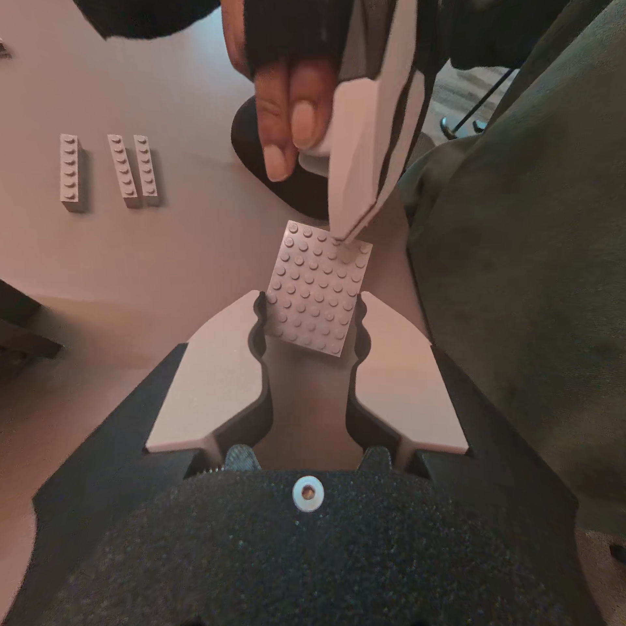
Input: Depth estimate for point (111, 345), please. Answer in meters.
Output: 0.147 meters
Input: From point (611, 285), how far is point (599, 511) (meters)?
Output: 0.150 meters
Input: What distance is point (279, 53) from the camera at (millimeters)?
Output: 100 millimeters
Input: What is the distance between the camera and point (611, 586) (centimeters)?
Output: 114.6 centimeters
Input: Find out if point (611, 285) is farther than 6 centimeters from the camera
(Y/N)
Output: Y
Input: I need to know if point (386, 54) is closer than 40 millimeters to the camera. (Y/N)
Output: N
